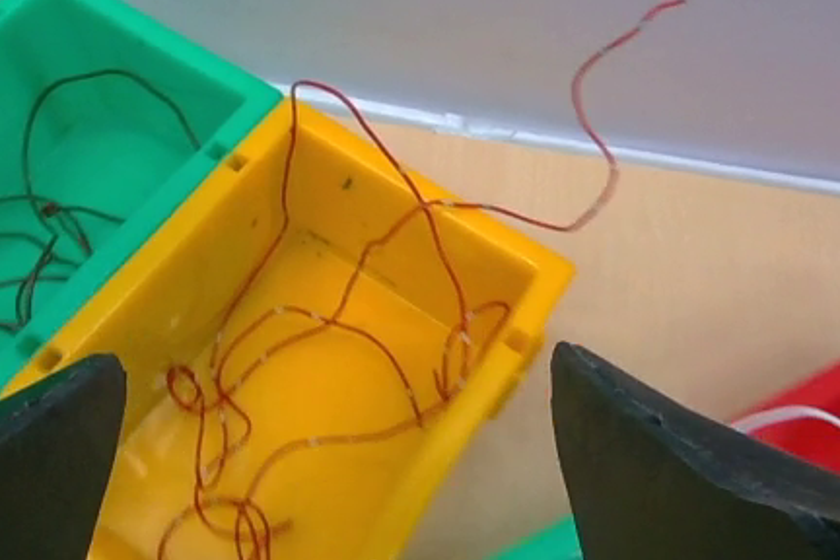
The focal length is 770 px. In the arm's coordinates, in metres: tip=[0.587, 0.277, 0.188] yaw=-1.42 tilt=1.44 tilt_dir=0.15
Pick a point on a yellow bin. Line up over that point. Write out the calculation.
Yellow bin: at (354, 496)
Where the gripper would land: (341, 546)
Error right in the image ≈ 0.005 m
Error up in the image ≈ 0.017 m
Image right, in the arm's axes = (cos(yaw), sin(yaw)) = (cos(-1.42), sin(-1.42)) = (0.150, -0.989)
Image up, in the arm's axes = (-sin(yaw), cos(yaw)) = (0.989, 0.150)
Move = error right · image right + error up · image up = 0.005 · (0.150, -0.989) + 0.017 · (0.989, 0.150) = (0.018, -0.002) m
Goal = tip + move = (0.587, 0.277) + (0.018, -0.002) = (0.605, 0.275) m
Length of the move = √(0.018² + (-0.002)²) = 0.018 m
Lined up to begin with (within 0.02 m)? 0.018 < 0.02, so yes
